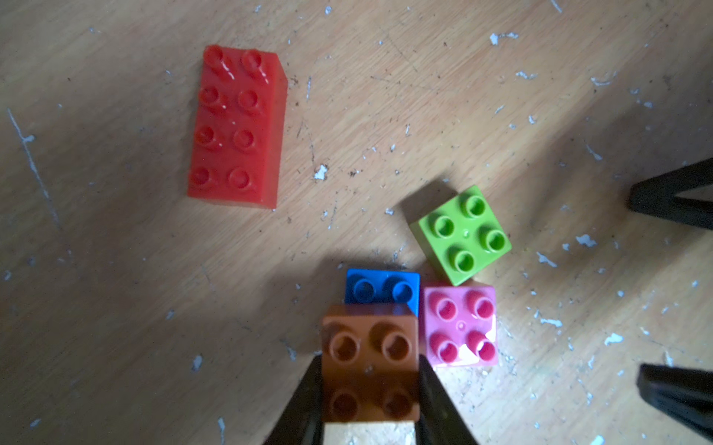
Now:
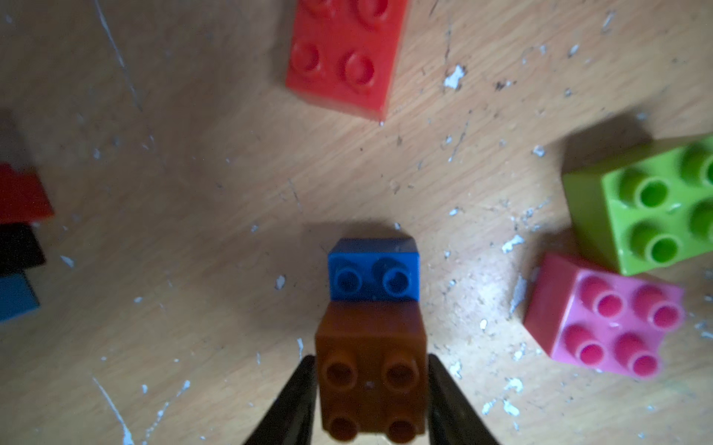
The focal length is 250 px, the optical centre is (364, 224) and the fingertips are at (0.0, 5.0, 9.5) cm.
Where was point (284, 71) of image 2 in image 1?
[187, 186]
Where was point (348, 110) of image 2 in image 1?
[244, 204]
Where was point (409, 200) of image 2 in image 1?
[304, 263]
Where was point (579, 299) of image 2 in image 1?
[430, 311]
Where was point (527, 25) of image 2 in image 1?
[360, 136]
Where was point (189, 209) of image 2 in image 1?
[104, 309]
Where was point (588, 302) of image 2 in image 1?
[434, 311]
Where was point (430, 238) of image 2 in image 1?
[326, 290]
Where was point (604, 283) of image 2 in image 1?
[442, 295]
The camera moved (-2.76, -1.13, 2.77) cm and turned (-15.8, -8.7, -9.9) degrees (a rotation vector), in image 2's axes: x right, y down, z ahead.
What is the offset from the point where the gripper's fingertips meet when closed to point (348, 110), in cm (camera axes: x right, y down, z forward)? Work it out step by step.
Same point in image 1: (244, 204)
Lens distortion: small
Corrected for the turn = (244, 204) rotated by (15.8, 8.7, 9.9) degrees = (292, 117)
Disparity in x = 292 − 348 = -56 px
Pixels from centre = 292 − 364 = -72 px
Depth = (focal length × move right − pixels from centre × move ahead) ÷ disparity = (250 × (-2.76) − (-72) × 2.77) ÷ (-56) = (-690 − (-199.44)) ÷ (-56) = -490.56 ÷ (-56) = 8.8 cm
Right of the camera ≈ -0.6 cm
Down from the camera ≈ -3.8 cm
Offset = (right, down, depth) − fingertips = (-0.6, -3.8, 8.8) − (0.0, 5.0, 9.5) = (-0.6, -8.8, -0.7) cm
Is that point where the fingertips would close? no
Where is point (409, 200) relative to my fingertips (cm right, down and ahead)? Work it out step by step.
Same point in image 1: (304, 263)
Lens distortion: small
Corrected for the turn = (304, 263) rotated by (15.8, 8.7, 9.9) degrees = (343, 186)
Disparity in x = 343 − 409 = -66 px
Pixels from centre = 343 − 364 = -21 px
Depth = (focal length × move right − pixels from centre × move ahead) ÷ disparity = (250 × (-2.76) − (-21) × 2.77) ÷ (-66) = (-690 − (-58.17)) ÷ (-66) = -631.83 ÷ (-66) = 9.6 cm
Right of the camera = (x − centre x) × depth ÷ focal length = (409 − 364) × 9.6 ÷ 250 = 1.7 cm
Down from the camera = (y − centre y) × depth ÷ focal length = (200 − 224) × 9.6 ÷ 250 = -0.9 cm
Offset = (right, down, depth) − fingertips = (1.7, -0.9, 9.6) − (0.0, 5.0, 9.5) = (1.7, -5.9, 0.1) cm
Is that point where the fingertips would close? no
